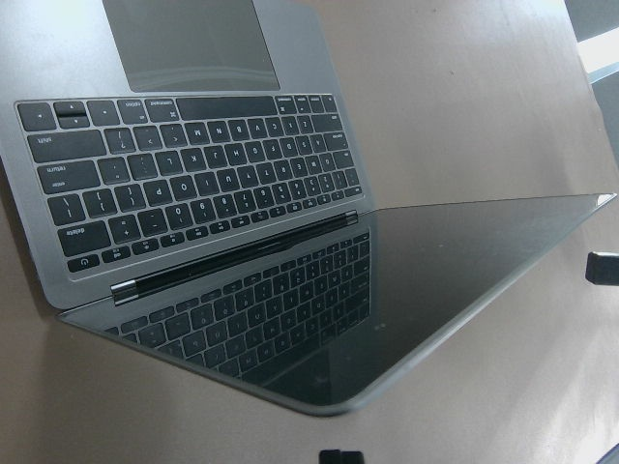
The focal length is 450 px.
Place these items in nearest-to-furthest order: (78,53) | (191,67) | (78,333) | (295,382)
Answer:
(295,382) → (78,333) → (78,53) → (191,67)

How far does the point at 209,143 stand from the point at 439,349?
0.333 metres

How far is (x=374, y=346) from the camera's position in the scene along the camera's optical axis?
5.73 inches

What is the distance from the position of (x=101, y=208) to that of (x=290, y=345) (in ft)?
0.575

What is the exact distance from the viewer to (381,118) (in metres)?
0.504

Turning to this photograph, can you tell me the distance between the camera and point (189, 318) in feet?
0.666

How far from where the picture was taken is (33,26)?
0.265 meters

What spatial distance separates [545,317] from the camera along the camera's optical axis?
0.704m

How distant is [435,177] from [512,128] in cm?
29.6

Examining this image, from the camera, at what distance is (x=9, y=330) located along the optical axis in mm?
235

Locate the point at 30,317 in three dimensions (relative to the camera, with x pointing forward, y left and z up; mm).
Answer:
(243, 151, -45)

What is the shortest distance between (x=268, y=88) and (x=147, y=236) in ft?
0.564

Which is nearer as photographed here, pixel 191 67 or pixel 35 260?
pixel 35 260

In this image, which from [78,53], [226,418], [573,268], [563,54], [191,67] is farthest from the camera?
[563,54]

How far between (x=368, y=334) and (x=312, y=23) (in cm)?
37.7

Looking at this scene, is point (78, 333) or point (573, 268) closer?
point (78, 333)

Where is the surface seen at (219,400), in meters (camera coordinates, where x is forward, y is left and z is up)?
(0.309, 0.062, -0.114)

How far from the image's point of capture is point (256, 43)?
0.385m

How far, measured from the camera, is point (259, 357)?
149 mm

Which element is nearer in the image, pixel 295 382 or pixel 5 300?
pixel 295 382

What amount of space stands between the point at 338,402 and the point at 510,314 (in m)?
0.581

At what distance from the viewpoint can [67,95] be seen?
0.887 ft

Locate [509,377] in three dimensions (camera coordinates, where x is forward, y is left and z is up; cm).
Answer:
(58.8, -26.1, -18.7)
